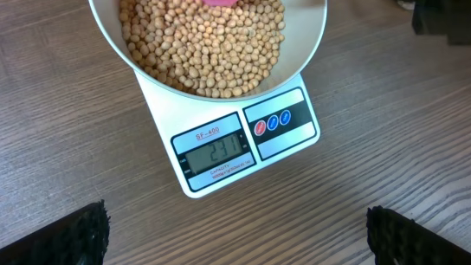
how far left or right do the fingers have to go to be in line with the scale at pixel (x=228, y=150)
Answer in cm. Just the number. Use signs: + is right. -1.6
Estimate the camera's range to the scale at pixel (x=228, y=150). Answer in cm. Just the number. 26.7
